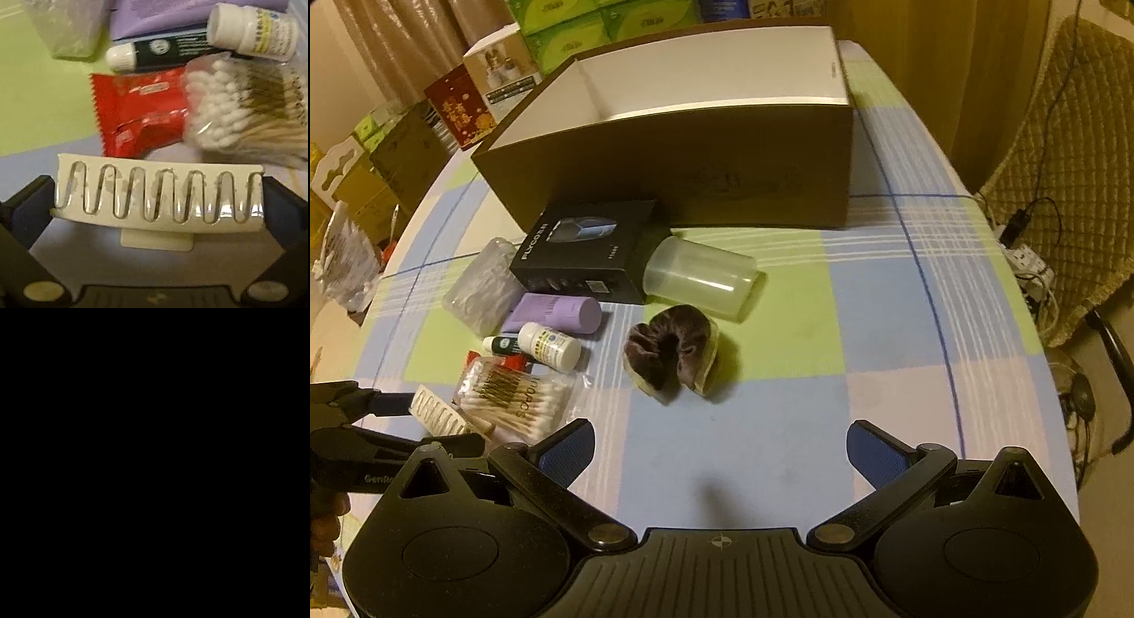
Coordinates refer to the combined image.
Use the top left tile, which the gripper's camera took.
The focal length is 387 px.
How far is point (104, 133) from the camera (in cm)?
18.5
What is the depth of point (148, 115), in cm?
18.1
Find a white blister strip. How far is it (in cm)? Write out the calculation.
Location: (160, 194)
Edges: (56, 197), (263, 210)
Size in the image = √((263 − 56)² + (210 − 197)²) = 207 px
Physical size ≈ 7.3 cm
Distance from the camera = focal length × physical size ÷ size in the image = 387 × 7.3 ÷ 207 = 13.6 cm
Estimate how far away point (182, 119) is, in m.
0.179
